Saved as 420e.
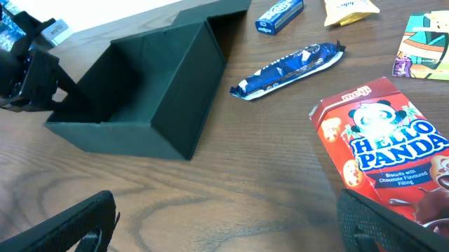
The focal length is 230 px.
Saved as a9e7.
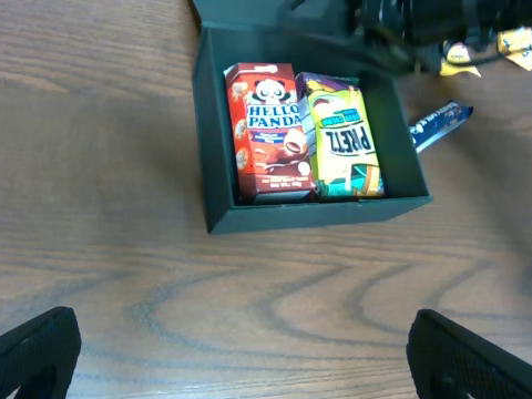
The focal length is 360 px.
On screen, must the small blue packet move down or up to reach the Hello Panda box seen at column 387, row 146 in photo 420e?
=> down
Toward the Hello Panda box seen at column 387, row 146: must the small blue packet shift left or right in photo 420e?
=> right
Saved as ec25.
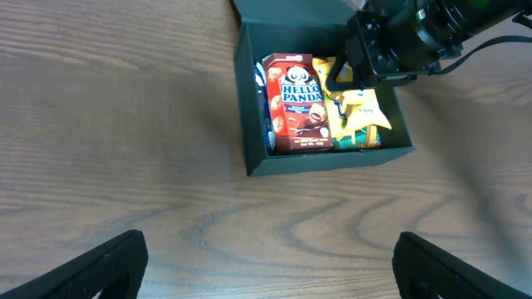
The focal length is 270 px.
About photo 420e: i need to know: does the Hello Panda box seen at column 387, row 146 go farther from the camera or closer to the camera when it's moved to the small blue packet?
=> farther
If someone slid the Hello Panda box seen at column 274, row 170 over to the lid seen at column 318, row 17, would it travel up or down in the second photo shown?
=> up
